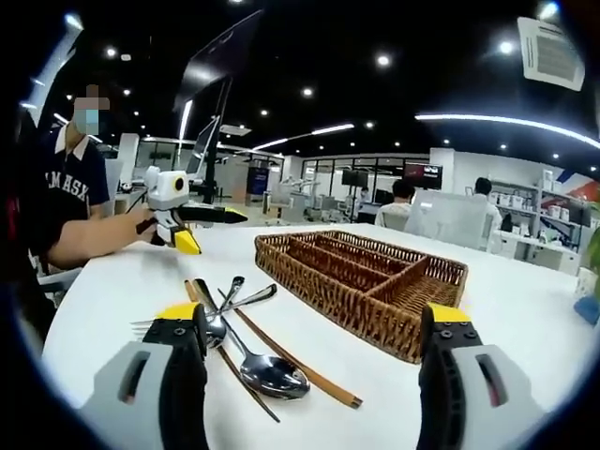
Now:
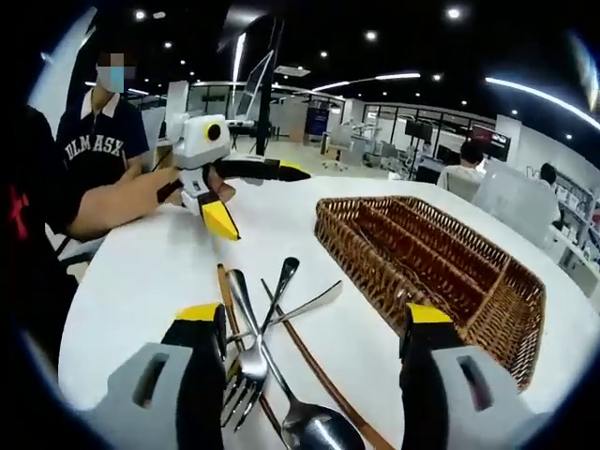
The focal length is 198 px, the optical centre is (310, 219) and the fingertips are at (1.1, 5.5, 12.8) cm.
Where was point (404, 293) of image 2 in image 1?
[327, 288]
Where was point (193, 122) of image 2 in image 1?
[165, 174]
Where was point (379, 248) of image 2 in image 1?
[306, 267]
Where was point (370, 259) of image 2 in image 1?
[299, 269]
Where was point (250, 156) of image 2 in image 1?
[203, 204]
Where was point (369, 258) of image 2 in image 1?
[298, 269]
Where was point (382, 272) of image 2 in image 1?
[308, 277]
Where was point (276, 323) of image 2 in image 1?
[230, 309]
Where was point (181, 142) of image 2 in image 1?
[155, 190]
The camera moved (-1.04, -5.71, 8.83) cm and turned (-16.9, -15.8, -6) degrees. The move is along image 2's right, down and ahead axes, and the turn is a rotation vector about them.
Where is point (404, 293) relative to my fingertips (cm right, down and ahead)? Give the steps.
In image 1: (327, 288)
Lens distortion: too large to triangulate
Depth by eye ≈ 14.8 cm
Right of the camera ≈ 8.1 cm
Down from the camera ≈ 6.4 cm
From the fingertips = (right, down, depth) - fingertips = (8.1, 6.4, 14.8) - (1.1, 5.5, 12.8) = (7.0, 0.9, 2.0) cm
Between the fingers? no
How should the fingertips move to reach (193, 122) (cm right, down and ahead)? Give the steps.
In image 1: (165, 174)
Lens distortion: too large to triangulate
Depth by eye ≈ 18.8 cm
Right of the camera ≈ -14.2 cm
Down from the camera ≈ -11.7 cm
From the fingertips = (right, down, depth) - fingertips = (-14.2, -11.7, 18.8) - (1.1, 5.5, 12.8) = (-15.3, -17.2, 6.0) cm
Between the fingers? no
